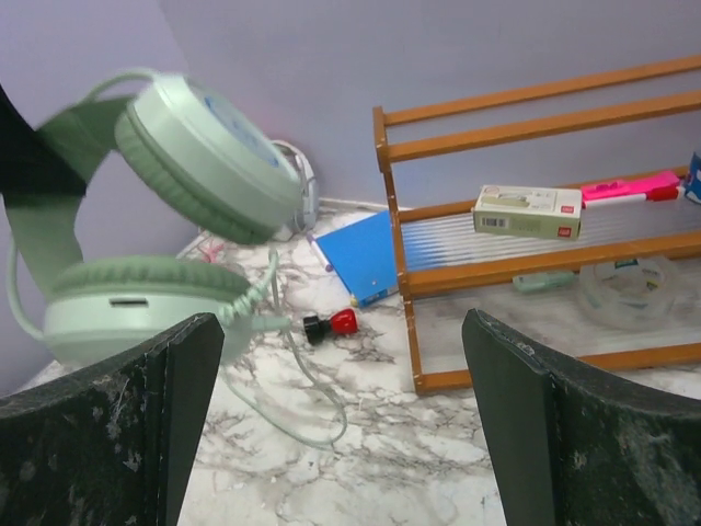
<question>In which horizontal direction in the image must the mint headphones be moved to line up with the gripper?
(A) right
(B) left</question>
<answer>(A)</answer>
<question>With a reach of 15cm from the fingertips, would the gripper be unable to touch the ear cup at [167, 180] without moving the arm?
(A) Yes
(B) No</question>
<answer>(B)</answer>
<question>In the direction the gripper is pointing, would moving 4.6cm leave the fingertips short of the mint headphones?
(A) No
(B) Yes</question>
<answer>(B)</answer>
